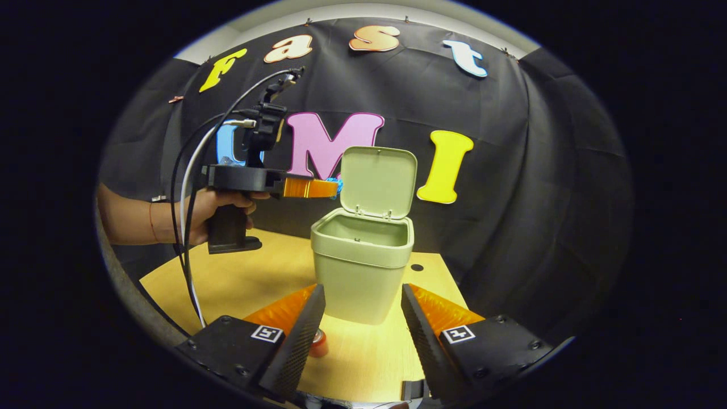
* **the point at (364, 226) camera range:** 50.1 cm
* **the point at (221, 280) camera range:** 42.5 cm
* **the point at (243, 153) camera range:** 57.6 cm
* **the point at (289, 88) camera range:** 48.5 cm
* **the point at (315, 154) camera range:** 59.0 cm
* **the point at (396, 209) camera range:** 45.9 cm
